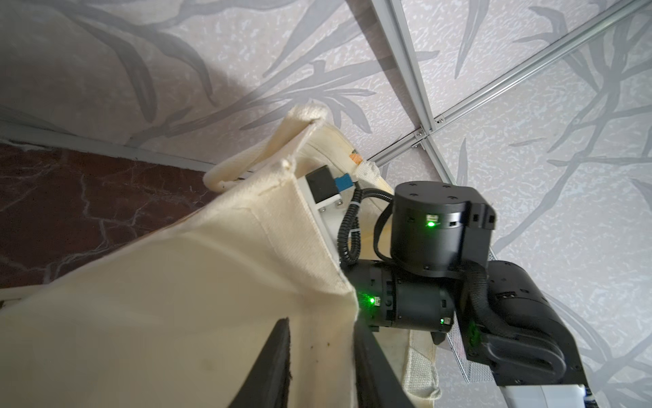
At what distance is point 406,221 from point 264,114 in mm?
343

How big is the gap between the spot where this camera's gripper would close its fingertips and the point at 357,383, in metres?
0.021

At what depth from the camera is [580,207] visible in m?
0.544

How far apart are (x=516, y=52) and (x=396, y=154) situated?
35.6 centimetres

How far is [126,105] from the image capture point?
0.303m

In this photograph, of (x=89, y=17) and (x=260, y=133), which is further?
(x=260, y=133)

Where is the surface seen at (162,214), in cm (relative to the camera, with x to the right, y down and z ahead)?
(-24.0, 1.6, 33.8)

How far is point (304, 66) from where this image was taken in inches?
14.18

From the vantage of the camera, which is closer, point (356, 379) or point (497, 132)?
point (356, 379)

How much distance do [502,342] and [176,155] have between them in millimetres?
500

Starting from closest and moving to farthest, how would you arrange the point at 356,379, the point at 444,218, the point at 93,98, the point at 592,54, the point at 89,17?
the point at 356,379 < the point at 444,218 < the point at 89,17 < the point at 93,98 < the point at 592,54

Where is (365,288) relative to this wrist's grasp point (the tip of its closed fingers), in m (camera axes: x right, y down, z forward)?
(0.035, 0.018, 0.101)

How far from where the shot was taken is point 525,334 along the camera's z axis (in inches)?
6.31

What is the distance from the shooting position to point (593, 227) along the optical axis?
53.2cm

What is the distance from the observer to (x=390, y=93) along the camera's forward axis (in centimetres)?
50.9

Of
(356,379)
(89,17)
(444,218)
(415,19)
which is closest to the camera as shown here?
(356,379)

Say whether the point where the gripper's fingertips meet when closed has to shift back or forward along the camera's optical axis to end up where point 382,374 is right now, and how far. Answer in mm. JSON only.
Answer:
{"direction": "back", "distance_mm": 30}

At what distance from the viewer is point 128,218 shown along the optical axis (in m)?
0.301

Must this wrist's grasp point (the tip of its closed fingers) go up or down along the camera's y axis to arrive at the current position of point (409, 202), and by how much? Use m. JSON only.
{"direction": "up", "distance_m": 0.051}

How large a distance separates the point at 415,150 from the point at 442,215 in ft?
2.060

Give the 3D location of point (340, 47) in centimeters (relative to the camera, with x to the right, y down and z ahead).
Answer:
(2.4, -22.6, 35.5)

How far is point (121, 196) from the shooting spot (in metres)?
0.305

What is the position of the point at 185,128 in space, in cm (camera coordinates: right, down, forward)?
(-22.8, -11.5, 37.6)

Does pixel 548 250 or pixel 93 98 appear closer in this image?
pixel 93 98

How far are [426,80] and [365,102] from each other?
145 millimetres

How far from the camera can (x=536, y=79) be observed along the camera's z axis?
0.597 metres

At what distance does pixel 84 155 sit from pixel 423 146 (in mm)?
750
